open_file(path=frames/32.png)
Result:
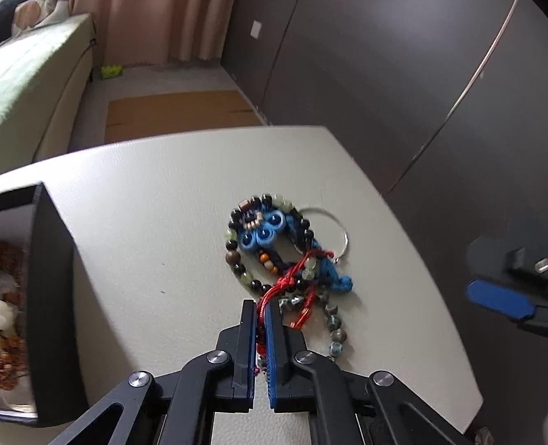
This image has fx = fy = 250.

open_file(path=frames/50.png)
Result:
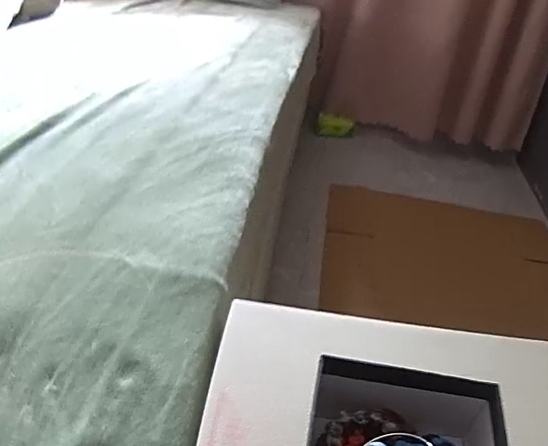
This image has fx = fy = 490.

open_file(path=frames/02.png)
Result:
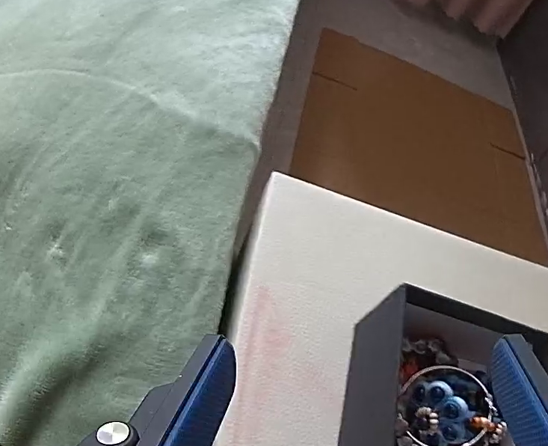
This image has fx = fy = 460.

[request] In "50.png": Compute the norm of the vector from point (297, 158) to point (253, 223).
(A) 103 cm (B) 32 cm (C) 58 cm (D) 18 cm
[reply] A
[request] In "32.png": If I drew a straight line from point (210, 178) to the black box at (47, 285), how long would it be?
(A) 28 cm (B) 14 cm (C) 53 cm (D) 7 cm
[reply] B
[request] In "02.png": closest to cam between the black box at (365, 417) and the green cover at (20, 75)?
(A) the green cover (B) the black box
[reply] B
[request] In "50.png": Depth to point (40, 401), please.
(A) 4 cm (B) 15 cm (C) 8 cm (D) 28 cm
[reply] D
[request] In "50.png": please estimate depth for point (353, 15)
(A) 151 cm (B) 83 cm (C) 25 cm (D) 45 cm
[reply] A
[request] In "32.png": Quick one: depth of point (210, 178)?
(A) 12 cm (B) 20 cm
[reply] B
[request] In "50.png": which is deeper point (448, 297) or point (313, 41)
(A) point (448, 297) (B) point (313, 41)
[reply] B
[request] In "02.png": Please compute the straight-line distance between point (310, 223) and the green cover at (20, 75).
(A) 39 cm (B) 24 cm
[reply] B
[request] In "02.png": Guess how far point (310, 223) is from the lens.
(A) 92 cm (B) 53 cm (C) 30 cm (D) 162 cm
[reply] C
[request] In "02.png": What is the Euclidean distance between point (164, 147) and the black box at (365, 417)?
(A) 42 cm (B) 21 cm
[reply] B
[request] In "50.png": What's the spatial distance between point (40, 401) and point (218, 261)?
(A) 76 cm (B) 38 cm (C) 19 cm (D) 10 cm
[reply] C
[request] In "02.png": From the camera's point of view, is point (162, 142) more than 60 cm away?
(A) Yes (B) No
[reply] B
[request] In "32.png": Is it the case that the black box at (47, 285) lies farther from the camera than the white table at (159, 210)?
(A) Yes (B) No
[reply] B
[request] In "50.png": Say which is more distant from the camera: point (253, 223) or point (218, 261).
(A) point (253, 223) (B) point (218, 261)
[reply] A
